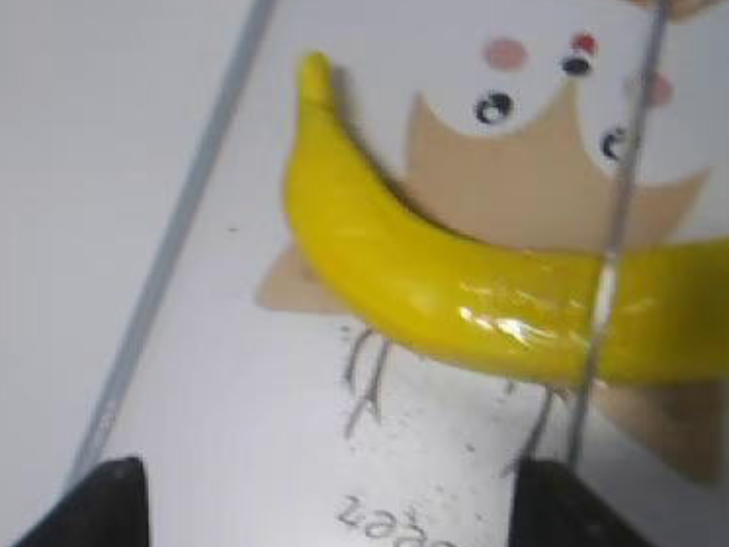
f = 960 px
Looking through the camera, the surface at (726, 147) is about twenty-eight centimetres away.
For the surface at (331, 542) versus the surface at (214, 61), closer to the camera is the surface at (331, 542).
In the real scene, the surface at (389, 415) and the surface at (331, 542) are separated by four centimetres, point to point.
The camera sees the surface at (102, 73) at a depth of thirty-four centimetres.
The 3D distance between the surface at (102, 73) and the surface at (214, 61) comes to four centimetres.
By my estimate, the surface at (495, 213) is twenty-nine centimetres from the camera.
The camera depth at the surface at (389, 415) is twenty-eight centimetres.
Along the camera's viewing axis, the surface at (311, 352) is twenty-nine centimetres out.
